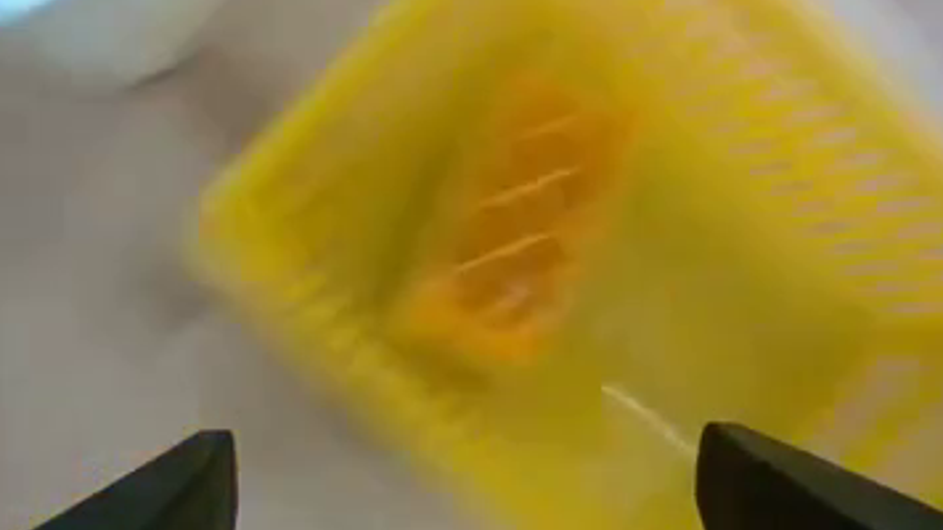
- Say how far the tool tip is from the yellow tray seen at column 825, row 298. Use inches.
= 5.9
